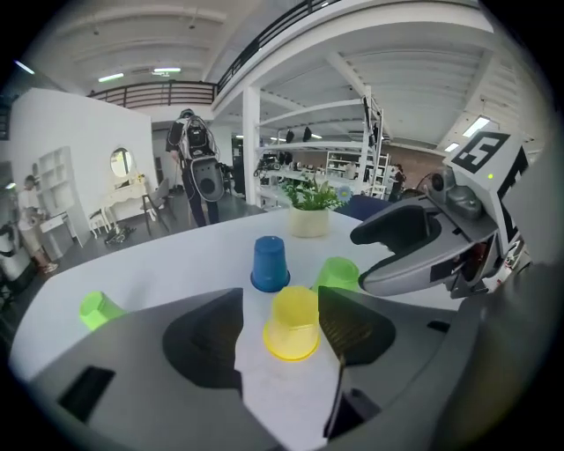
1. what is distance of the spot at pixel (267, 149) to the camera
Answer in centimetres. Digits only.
224.8
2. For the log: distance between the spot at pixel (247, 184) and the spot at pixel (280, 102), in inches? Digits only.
108.0
